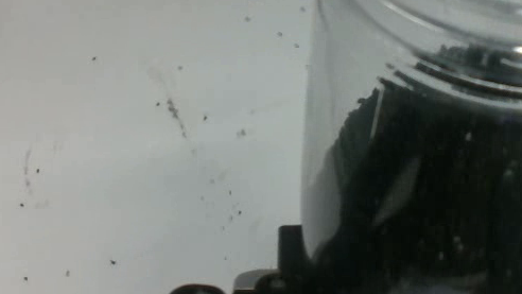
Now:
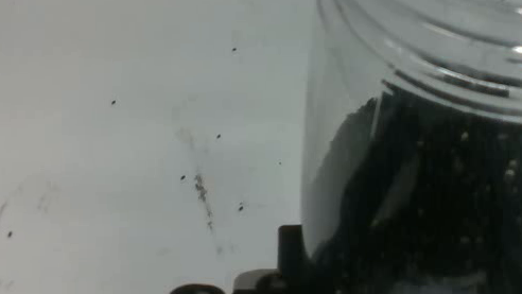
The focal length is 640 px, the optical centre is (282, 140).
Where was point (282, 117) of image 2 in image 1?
[228, 43]
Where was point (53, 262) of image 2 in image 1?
[73, 184]
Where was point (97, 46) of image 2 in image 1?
[72, 17]
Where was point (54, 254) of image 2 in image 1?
[73, 179]
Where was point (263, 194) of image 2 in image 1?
[221, 105]
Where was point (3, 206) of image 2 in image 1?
[28, 153]
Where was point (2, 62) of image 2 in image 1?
[1, 46]
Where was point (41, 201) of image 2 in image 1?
[55, 143]
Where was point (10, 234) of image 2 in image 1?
[37, 171]
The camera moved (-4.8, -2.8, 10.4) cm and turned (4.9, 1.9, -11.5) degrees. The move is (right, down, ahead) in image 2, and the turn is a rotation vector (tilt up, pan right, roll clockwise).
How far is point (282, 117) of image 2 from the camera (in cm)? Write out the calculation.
Same point in image 1: (228, 43)
Lens distortion: small
Corrected for the turn = (228, 43) rotated by (-4.9, -1.9, 11.5) degrees = (222, 87)
Shift in x = 222 - 282 = -60 px
Pixels from centre = 222 - 282 = -60 px
Depth = (focal length · move right - pixels from centre · move ahead) / shift = (640 · (-4.8) - (-60) · 10.4) / (-60) = (-3072 - (-624)) / (-60) = -2448 / (-60) = 40.8 cm
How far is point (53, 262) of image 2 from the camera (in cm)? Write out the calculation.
Same point in image 1: (73, 184)
Lens distortion: small
Corrected for the turn = (73, 184) rotated by (-4.9, -1.9, 11.5) degrees = (38, 194)
Shift in y = 194 - 262 = -68 px
Pixels from centre = 194 - 140 = 54 px
Depth = (focal length · move down - pixels from centre · move ahead) / shift = (640 · (-2.8) - 54 · 10.4) / (-68) = (-1792 - 561.6) / (-68) = -2353.6 / (-68) = 34.6 cm
